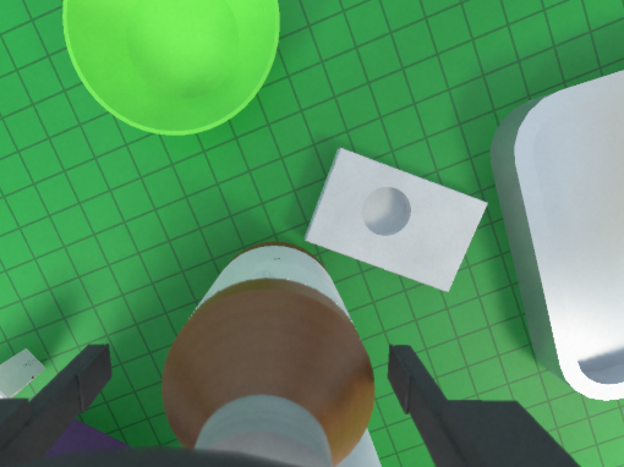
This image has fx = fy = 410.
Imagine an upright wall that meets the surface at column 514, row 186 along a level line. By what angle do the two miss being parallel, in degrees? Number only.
1
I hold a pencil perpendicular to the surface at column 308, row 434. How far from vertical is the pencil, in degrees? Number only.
90
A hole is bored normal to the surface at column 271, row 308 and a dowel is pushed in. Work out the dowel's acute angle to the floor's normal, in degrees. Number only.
56
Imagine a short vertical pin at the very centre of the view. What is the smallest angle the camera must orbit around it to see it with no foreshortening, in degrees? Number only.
82
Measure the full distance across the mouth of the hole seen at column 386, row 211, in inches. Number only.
1
